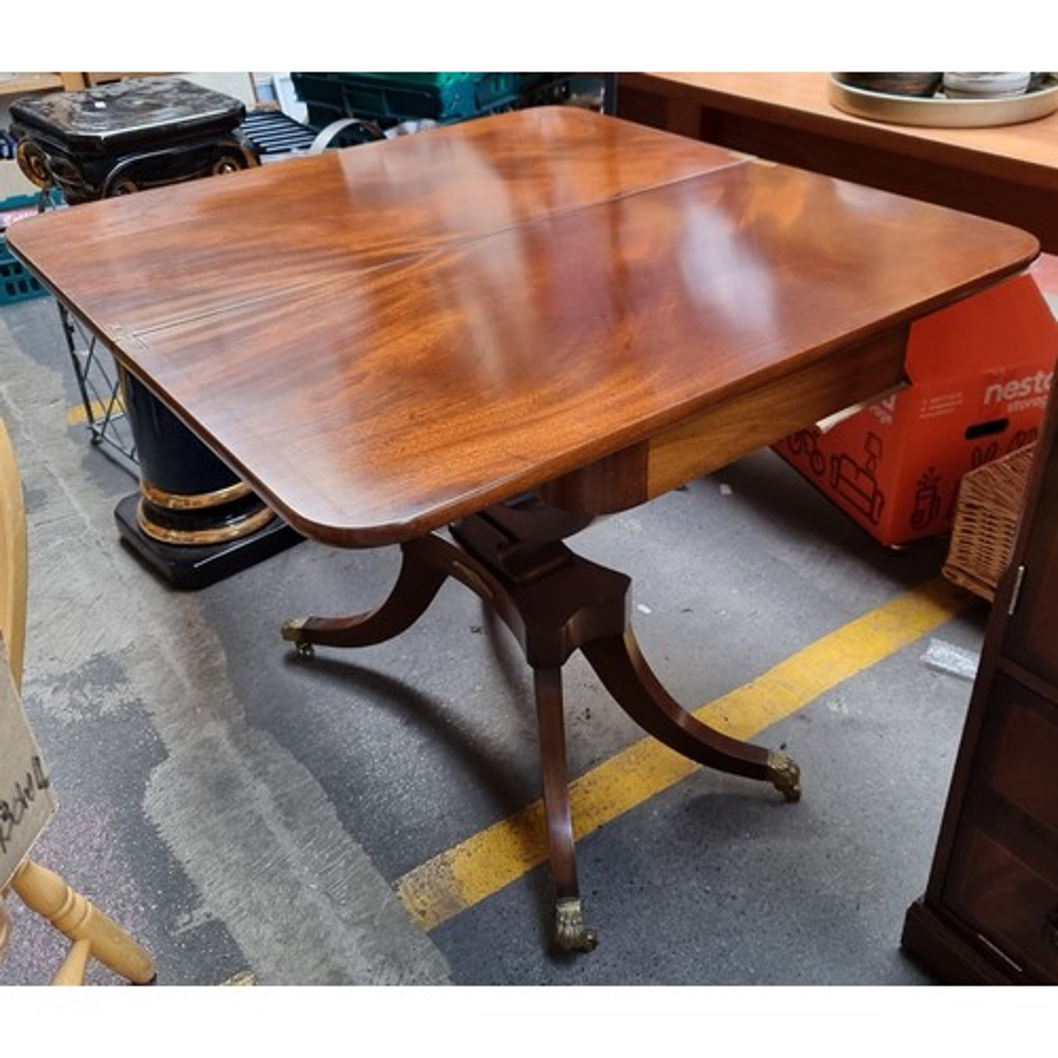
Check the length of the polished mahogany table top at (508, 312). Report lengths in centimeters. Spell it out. ninety-seven centimetres
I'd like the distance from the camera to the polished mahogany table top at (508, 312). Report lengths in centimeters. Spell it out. one hundred sixty-four centimetres
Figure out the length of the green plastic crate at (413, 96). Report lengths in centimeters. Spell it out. fifty-six centimetres
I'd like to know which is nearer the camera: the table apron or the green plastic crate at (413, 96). the table apron
